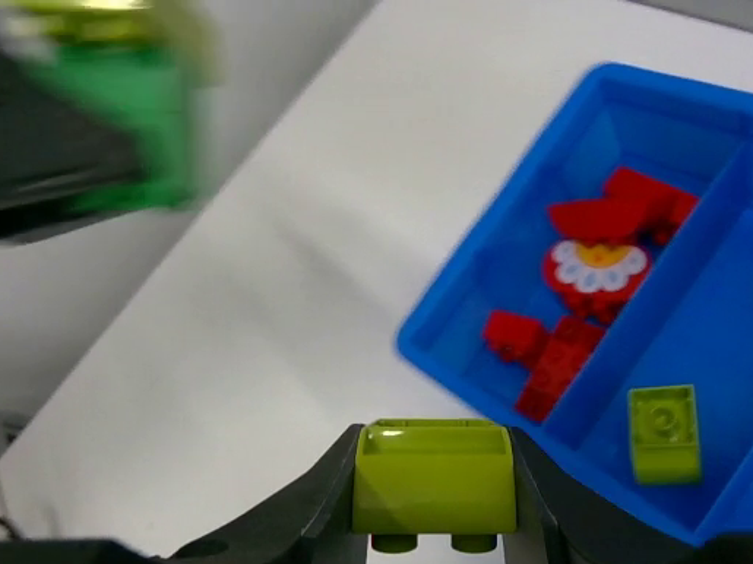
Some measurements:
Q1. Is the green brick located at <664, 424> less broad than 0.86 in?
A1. nope

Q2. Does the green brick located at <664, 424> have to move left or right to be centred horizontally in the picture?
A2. left

